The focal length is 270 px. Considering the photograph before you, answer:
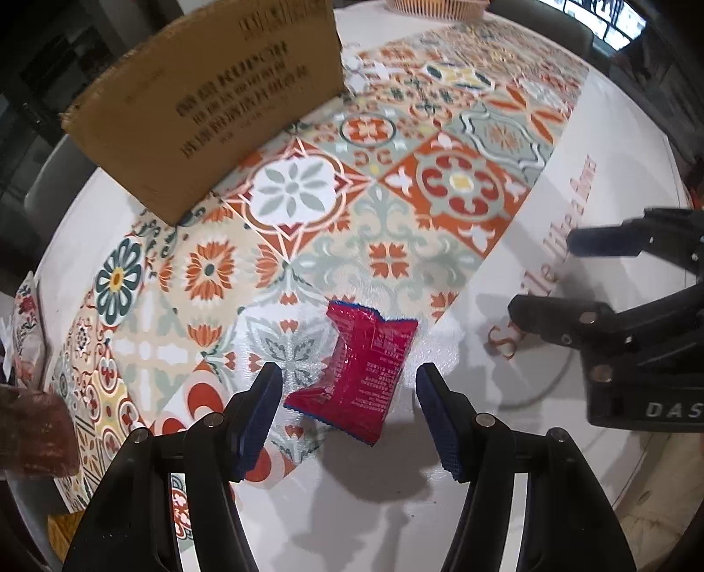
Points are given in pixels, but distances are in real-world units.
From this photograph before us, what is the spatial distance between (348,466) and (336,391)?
0.058 meters

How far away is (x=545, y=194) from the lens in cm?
17.8

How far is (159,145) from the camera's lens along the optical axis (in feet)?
0.454

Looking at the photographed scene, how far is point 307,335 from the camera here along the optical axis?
169mm

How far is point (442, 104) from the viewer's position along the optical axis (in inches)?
8.57

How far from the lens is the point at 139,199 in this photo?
15.6 cm

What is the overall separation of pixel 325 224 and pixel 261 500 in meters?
0.203

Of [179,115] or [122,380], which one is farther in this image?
[122,380]

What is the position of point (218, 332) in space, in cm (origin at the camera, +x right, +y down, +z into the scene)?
(-9.3, 2.4, 17.6)

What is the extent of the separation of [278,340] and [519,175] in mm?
238

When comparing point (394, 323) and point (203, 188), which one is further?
point (203, 188)

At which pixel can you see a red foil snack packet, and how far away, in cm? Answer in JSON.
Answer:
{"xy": [361, 370], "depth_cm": 13.4}

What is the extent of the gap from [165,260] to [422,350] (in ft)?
0.731

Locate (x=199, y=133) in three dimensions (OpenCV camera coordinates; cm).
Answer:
(-11.7, -13.1, 16.0)

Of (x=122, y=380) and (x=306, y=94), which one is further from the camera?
(x=306, y=94)

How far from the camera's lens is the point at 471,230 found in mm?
176

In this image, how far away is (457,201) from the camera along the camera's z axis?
0.184m

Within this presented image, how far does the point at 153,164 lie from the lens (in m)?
0.146

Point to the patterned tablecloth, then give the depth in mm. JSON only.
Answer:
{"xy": [308, 211], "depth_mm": 194}
